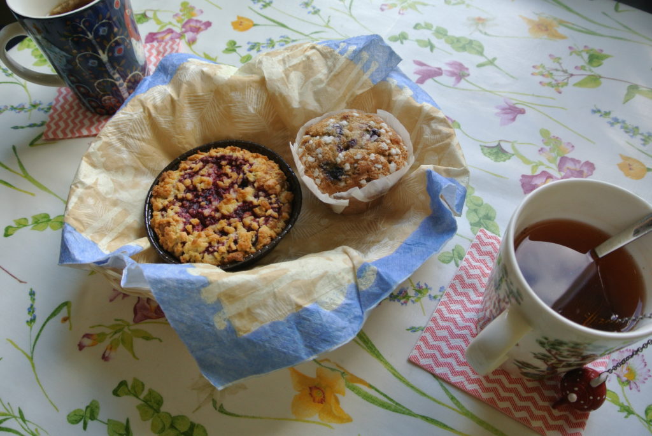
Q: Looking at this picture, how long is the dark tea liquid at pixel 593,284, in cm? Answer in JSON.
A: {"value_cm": 7.5}
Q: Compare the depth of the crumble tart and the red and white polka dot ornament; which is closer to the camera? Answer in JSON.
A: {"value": "red and white polka dot ornament"}
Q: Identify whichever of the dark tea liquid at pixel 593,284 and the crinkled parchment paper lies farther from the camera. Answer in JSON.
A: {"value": "crinkled parchment paper"}
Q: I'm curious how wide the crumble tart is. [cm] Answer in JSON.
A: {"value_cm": 10.0}
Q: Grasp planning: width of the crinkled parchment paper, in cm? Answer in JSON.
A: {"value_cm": 27.5}
